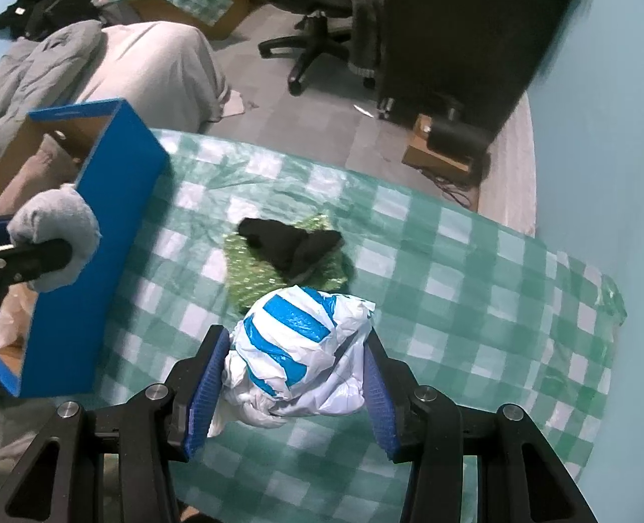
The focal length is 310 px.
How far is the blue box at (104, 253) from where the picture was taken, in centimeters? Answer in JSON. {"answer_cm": 24.5}
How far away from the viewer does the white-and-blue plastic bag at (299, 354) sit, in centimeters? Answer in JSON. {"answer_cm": 9.0}
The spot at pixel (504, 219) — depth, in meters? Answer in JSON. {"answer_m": 0.740}
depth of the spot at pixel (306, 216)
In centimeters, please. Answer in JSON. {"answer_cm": 28.7}
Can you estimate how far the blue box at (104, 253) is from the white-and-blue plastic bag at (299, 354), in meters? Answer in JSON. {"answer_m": 0.257}
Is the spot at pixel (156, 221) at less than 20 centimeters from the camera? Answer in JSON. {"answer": false}
